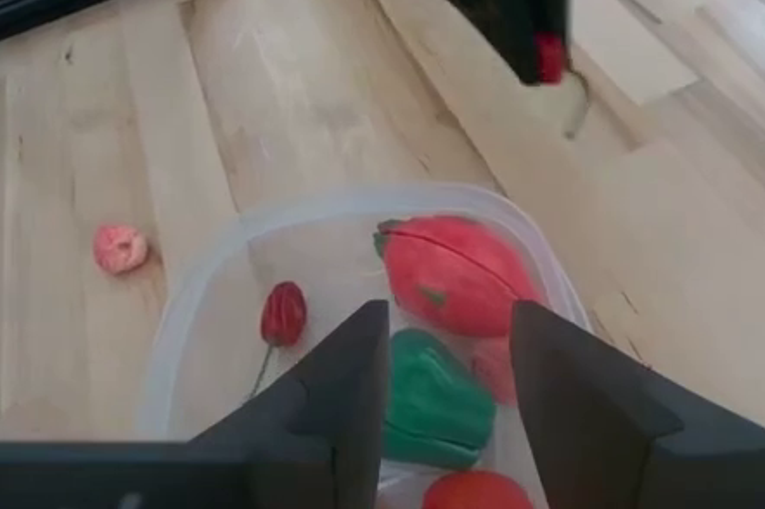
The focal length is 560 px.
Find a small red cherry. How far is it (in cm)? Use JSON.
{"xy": [281, 314], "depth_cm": 25.2}
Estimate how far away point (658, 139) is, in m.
0.300
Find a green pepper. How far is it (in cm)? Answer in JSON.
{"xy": [435, 400], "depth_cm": 19.7}
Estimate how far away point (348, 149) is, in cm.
32.8
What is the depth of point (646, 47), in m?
0.337
